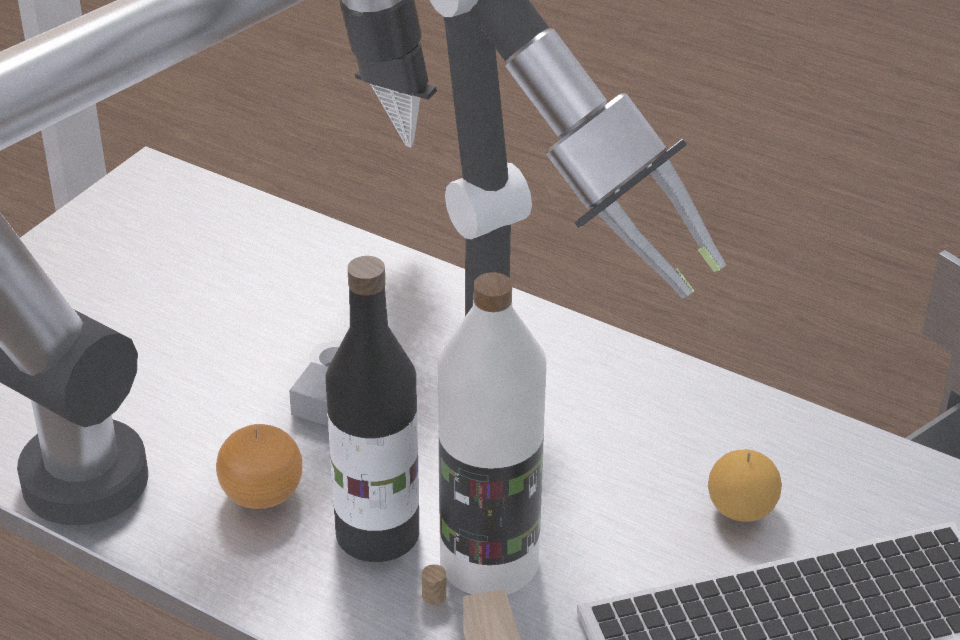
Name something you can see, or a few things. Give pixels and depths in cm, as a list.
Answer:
- bottle [373, 427]: 147.8 cm

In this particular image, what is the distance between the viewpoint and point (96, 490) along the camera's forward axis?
1.599 meters

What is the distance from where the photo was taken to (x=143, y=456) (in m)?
1.637

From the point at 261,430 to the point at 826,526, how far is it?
0.519 m

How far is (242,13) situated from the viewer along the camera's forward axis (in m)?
1.553

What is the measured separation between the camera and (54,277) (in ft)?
6.214

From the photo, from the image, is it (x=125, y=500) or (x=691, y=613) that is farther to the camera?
(x=125, y=500)

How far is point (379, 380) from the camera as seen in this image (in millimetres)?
1458

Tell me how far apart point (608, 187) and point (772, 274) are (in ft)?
5.852

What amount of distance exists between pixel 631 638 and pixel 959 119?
7.408 ft

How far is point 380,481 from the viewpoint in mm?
1518

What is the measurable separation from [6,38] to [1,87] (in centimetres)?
247.8

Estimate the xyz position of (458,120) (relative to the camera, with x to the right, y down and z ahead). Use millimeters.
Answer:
(-19, -181, 1615)

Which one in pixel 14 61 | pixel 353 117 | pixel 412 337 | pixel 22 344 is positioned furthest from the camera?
pixel 353 117

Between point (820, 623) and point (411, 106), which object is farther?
point (411, 106)

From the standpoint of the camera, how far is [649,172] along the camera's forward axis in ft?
4.564

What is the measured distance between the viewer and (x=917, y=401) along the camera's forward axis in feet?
9.365

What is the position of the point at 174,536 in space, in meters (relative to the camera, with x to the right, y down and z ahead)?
(-0.275, 0.195, 1.604)
